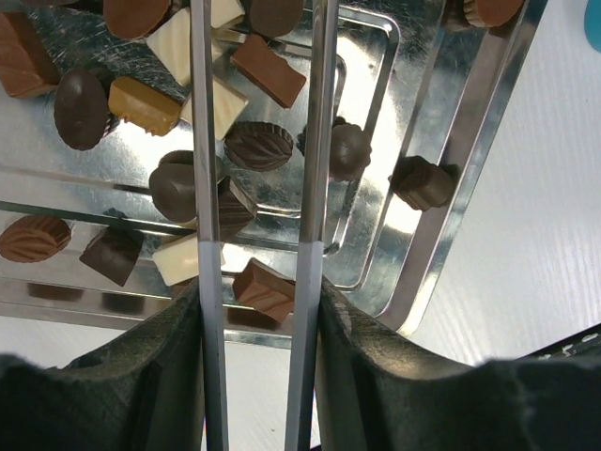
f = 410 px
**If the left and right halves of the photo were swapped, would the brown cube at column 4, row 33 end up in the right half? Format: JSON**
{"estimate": "yes"}

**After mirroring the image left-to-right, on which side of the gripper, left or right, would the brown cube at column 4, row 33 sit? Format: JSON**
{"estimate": "right"}

